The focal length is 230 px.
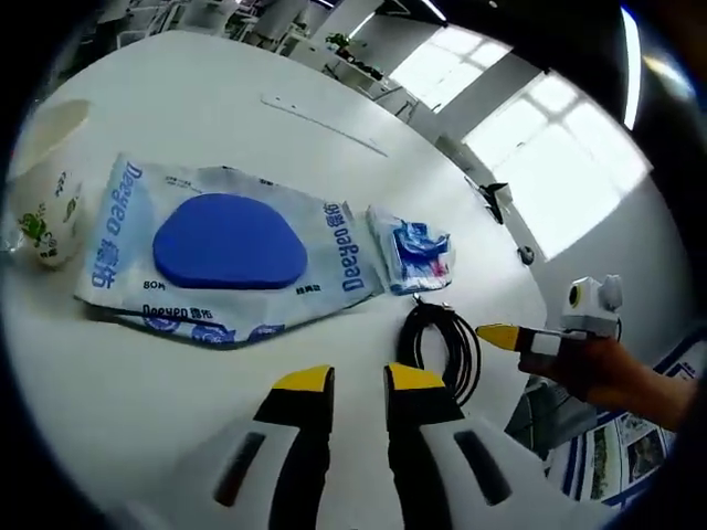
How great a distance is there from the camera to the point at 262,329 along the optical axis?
0.12 m

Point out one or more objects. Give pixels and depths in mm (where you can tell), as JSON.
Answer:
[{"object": "coiled black cable", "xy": [439, 349]}, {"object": "white table", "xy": [133, 374]}, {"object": "paper cup", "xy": [43, 182]}, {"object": "blue tissue packet", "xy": [411, 247], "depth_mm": 262}]

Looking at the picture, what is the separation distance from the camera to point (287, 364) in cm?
13.2

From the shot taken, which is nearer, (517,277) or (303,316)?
(303,316)

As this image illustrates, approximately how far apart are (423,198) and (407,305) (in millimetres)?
300

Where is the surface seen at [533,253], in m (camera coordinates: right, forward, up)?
(1.229, 1.336, 0.078)

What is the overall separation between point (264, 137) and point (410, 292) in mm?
253

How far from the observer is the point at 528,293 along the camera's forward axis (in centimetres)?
85.5

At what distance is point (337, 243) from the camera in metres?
0.19

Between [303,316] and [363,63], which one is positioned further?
[363,63]

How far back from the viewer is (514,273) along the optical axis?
78.4 cm

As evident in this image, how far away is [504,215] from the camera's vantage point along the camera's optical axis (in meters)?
1.41

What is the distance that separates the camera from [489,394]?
9.91 inches

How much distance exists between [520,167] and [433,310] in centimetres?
267.3

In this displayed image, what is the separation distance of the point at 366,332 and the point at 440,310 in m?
0.10

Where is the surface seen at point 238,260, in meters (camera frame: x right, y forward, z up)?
(-0.078, 0.134, 0.003)

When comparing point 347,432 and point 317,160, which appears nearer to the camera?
point 347,432

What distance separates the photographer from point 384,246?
24.4 cm
